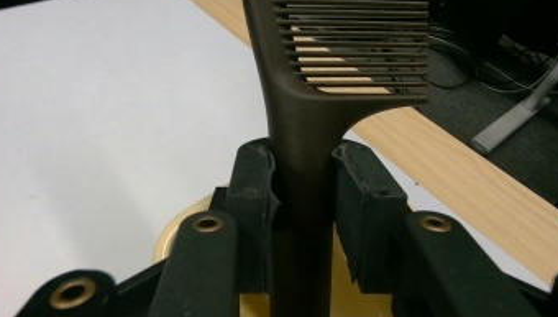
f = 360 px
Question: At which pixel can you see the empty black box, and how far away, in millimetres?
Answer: not in the image

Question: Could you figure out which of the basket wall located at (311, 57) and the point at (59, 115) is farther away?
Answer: no basket wall in view

